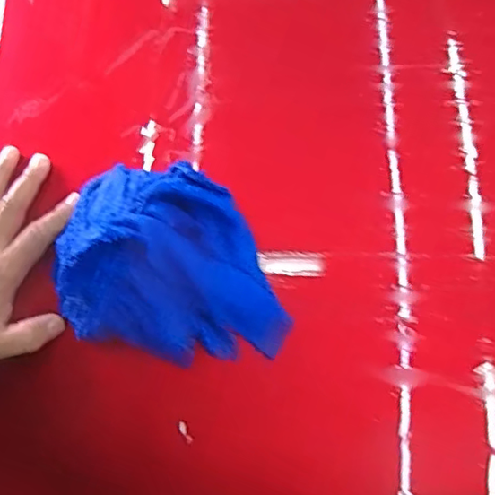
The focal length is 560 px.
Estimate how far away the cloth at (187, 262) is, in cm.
42.2
